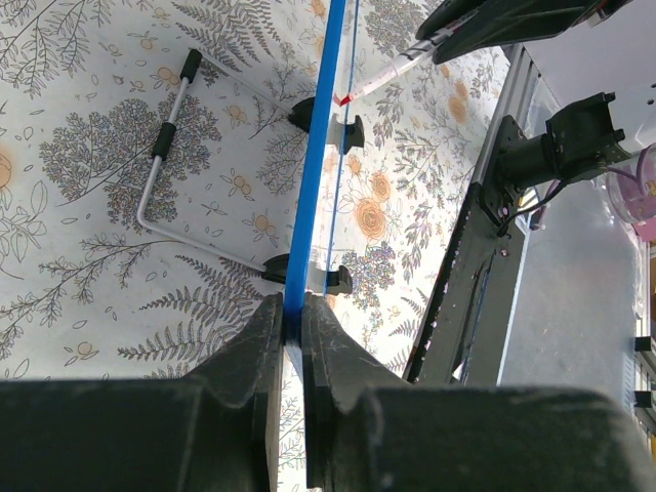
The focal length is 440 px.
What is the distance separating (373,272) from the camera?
0.421 meters

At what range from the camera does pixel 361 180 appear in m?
0.439

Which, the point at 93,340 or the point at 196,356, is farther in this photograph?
the point at 196,356

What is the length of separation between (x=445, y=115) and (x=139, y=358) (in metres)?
0.474

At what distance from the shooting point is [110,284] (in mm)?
263

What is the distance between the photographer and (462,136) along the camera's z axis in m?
0.593

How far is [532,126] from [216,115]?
1.965ft

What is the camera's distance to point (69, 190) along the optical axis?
0.852ft

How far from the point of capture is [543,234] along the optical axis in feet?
2.238

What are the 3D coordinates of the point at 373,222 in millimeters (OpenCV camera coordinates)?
(44, -23, 437)

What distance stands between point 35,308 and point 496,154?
1.906 ft

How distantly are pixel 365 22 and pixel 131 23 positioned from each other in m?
0.284

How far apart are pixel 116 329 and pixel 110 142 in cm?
12.2

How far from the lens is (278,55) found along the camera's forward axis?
1.323ft

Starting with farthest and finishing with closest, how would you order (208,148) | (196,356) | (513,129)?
(513,129) → (208,148) → (196,356)

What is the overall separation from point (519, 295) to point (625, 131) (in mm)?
225

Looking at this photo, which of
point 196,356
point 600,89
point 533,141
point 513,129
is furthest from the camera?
point 600,89

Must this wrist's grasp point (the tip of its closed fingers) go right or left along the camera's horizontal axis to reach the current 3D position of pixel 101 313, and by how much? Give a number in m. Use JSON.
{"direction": "left", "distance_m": 0.126}

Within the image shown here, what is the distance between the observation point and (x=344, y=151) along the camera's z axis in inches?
16.53

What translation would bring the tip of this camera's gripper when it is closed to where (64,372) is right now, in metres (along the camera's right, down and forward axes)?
(-0.138, 0.051, 0.088)

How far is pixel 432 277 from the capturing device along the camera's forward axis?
1.573 ft

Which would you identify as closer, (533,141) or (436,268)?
(436,268)

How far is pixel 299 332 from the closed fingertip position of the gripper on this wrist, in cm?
2.0

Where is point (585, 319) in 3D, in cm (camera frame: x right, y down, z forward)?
(41.0, 11.7, 71.8)

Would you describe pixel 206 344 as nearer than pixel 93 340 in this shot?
No

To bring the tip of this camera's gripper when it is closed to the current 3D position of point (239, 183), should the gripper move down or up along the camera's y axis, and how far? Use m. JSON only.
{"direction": "up", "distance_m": 0.069}

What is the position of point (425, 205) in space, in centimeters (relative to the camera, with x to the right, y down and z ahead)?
(10.9, -4.5, 50.1)
